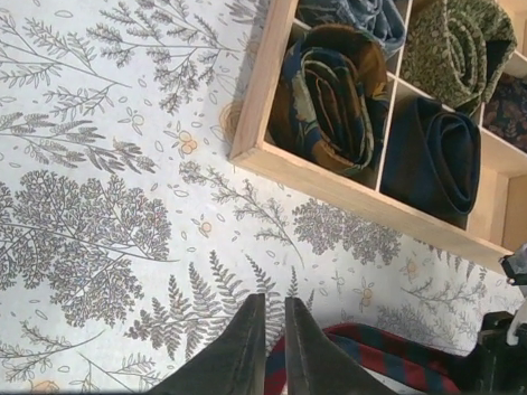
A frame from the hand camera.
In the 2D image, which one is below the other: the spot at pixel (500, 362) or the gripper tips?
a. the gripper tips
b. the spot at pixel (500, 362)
b.

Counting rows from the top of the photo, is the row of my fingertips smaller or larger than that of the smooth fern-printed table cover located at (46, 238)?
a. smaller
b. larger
b.

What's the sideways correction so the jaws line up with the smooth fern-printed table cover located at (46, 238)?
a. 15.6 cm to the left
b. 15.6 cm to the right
a.

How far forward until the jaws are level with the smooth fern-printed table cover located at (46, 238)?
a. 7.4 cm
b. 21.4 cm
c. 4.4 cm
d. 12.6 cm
d.

